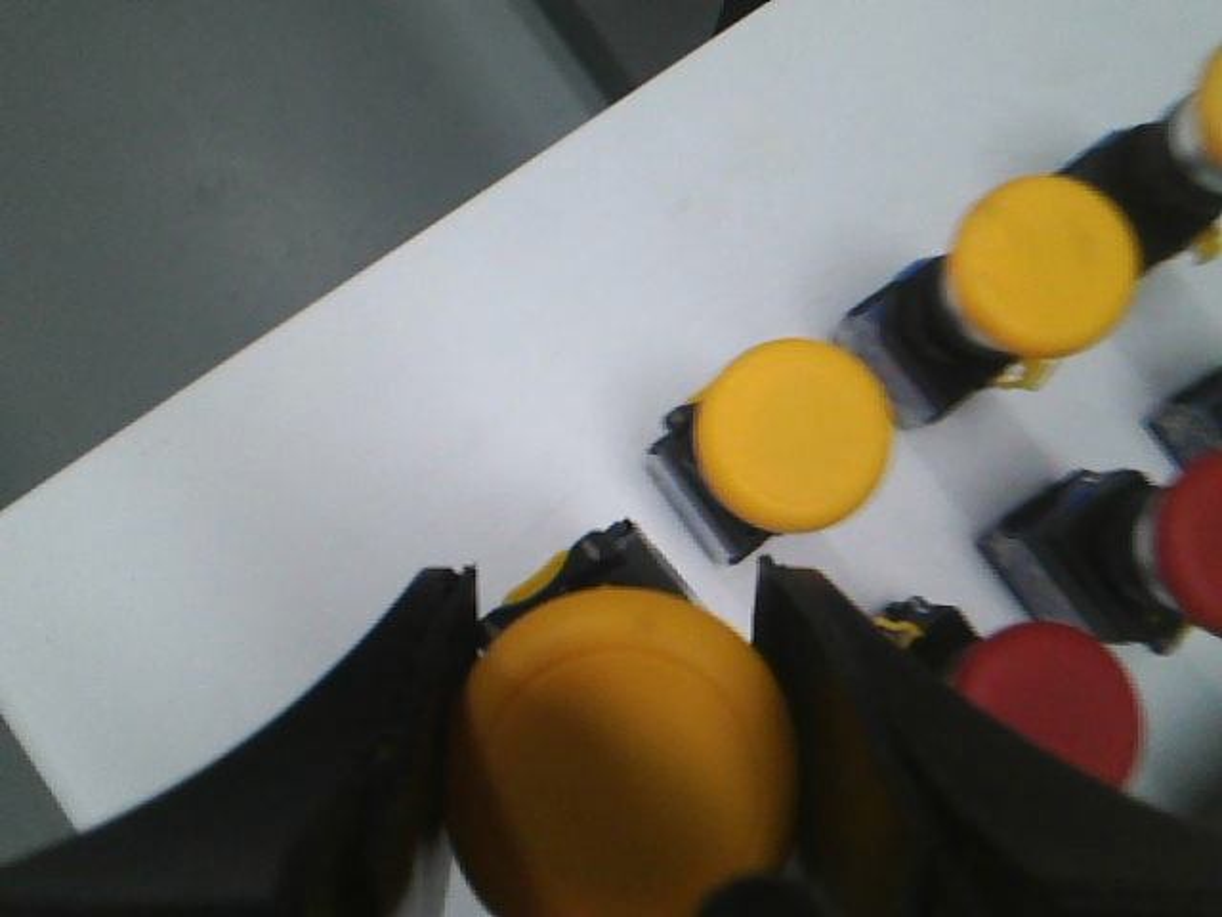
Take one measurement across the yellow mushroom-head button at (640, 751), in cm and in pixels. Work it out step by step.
True size: about 3.7 cm
Endpoints: (457, 751), (793, 751)
Size in pixels = 793 - 457 = 336 px
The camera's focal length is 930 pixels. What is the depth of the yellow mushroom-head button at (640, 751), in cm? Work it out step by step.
Distance = focal length * true size / size in pixels = 930 * 3.7 / 336 = 10.2 cm
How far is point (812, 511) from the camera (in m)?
0.177
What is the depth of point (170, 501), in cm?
24.0
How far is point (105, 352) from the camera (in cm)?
102.2
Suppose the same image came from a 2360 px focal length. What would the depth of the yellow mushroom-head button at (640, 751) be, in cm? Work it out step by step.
Distance = focal length * true size / size in pixels = 2360 * 3.7 / 336 = 26.0 cm
